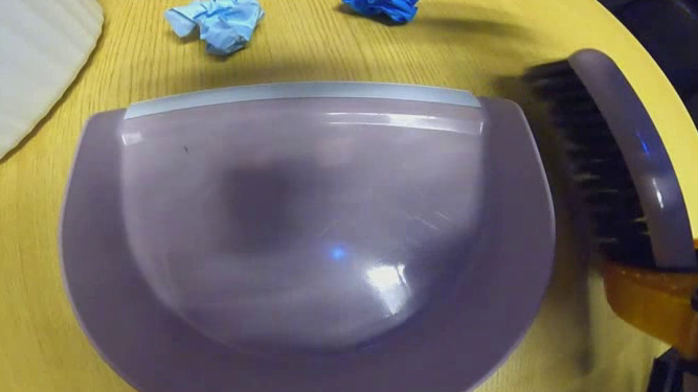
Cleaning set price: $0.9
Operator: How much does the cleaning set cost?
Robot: The cleaning set costs $0.9.
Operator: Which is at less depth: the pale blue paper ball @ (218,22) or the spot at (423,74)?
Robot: the pale blue paper ball @ (218,22)
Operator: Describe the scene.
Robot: A purplish dustpan lies on a yellowish wood-grain table, with a matching dark-bristled brush to its right beside an orange gripper part. Two crumpled pieces, one pale blue and one darker blue, sit beyond the dustpan. Part of a white, ridged object shows at the top left.
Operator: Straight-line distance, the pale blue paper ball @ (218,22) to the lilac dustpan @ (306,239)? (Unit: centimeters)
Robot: 14 centimeters
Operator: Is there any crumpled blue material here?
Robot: Yes, there are two crumpled blue pieces near the top of the view.
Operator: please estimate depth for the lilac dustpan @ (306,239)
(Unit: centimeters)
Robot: 14 centimeters
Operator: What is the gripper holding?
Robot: It appears to be holding a purplish brush with dark bristles.
